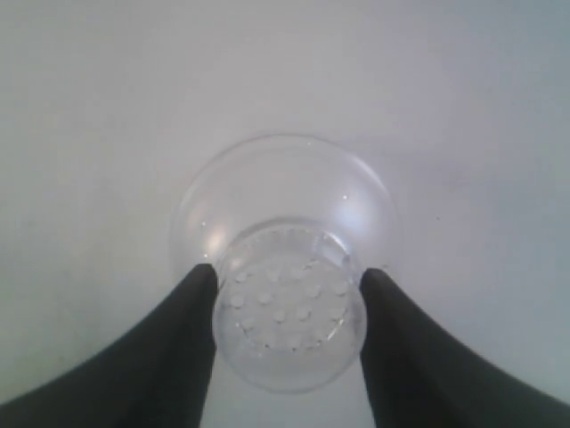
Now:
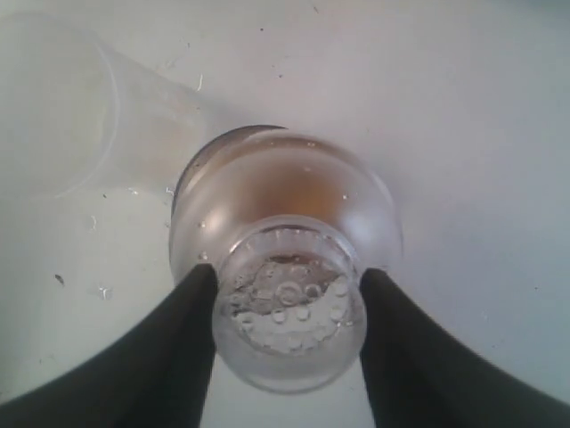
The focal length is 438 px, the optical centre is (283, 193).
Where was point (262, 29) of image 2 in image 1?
out of view
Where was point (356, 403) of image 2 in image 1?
out of view
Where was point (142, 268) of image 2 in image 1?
out of view
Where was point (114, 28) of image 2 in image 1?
out of view
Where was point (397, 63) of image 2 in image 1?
out of view
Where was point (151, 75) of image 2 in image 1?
out of view
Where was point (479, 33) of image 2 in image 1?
out of view
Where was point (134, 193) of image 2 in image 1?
out of view
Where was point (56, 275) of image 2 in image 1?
out of view
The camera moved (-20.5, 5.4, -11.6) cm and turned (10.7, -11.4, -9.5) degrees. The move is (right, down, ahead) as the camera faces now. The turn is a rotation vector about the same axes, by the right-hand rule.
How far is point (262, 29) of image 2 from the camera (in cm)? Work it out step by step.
Match in image 1: out of view, so can't triangulate
Depth ≈ 34.3 cm
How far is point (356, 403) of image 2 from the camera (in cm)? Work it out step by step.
Match in image 1: out of view, so can't triangulate
Depth ≈ 33.3 cm
